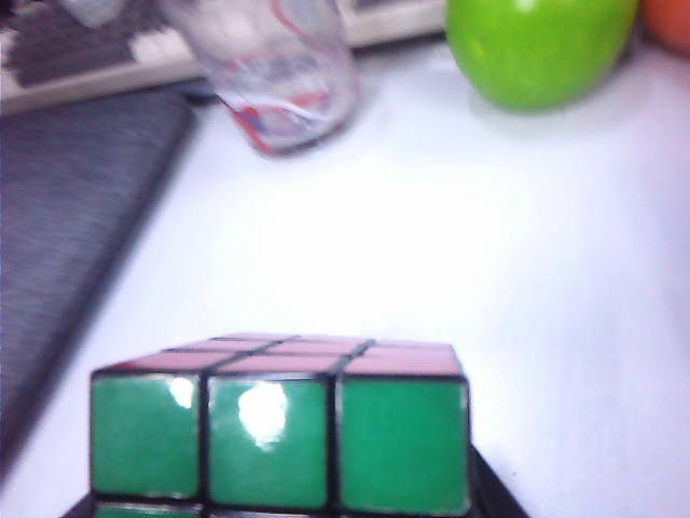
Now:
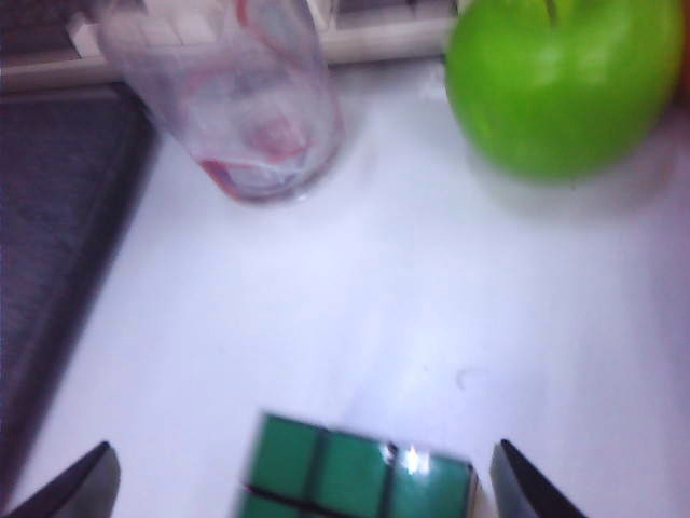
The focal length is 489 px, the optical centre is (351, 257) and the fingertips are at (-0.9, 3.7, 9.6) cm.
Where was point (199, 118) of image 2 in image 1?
[239, 84]
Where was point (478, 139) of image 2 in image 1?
[476, 74]
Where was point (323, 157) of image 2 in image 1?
[344, 111]
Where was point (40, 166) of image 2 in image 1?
[99, 141]
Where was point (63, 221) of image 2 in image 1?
[117, 178]
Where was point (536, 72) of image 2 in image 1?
[519, 0]
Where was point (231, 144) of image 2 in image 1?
[265, 94]
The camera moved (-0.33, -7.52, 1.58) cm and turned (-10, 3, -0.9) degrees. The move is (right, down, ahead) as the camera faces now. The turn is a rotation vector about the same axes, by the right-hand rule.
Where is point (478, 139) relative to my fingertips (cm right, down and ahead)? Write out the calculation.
Same point in image 1: (476, 74)
Lens distortion: small
With the camera's turn undone = (476, 74) rotated by (10, -3, 0.9) degrees = (462, -26)
Parallax in y = -26 - 139 = -165 px
Pixels from centre = -26 - 257 = -283 px
Depth = (focal length * move down - pixels from centre * move ahead) / parallax = (489 * (-7.52) - (-283) * 1.58) / (-165) = (-3677.28 - (-447.14)) / (-165) = -3230.14 / (-165) = 19.6 cm
Right of the camera = (x - centre x) * depth / focal length = (478 - 351) * 19.6 / 489 = 5.1 cm
Down from the camera = (y - centre y) * depth / focal length = (139 - 257) * 19.6 / 489 = -4.7 cm
Offset = (right, down, depth) - fingertips = (5.1, -4.7, 19.6) - (-0.9, 3.7, 9.6) = (6.0, -8.4, 10.0) cm
Between the fingers? no
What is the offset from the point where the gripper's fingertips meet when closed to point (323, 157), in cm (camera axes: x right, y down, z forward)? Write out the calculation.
Same point in image 1: (344, 111)
Lens distortion: small
With the camera's turn undone = (344, 111) rotated by (10, -3, 0.9) degrees = (320, 11)
Parallax in y = 11 - 157 = -146 px
Pixels from centre = 11 - 257 = -246 px
Depth = (focal length * move down - pixels from centre * move ahead) / parallax = (489 * (-7.52) - (-246) * 1.58) / (-146) = (-3677.28 - (-388.68)) / (-146) = -3288.6 / (-146) = 22.5 cm
Right of the camera = (x - centre x) * depth / focal length = (323 - 351) * 22.5 / 489 = -1.3 cm
Down from the camera = (y - centre y) * depth / focal length = (157 - 257) * 22.5 / 489 = -4.6 cm
Offset = (right, down, depth) - fingertips = (-1.3, -4.6, 22.5) - (-0.9, 3.7, 9.6) = (-0.4, -8.3, 12.9) cm
Between the fingers? no
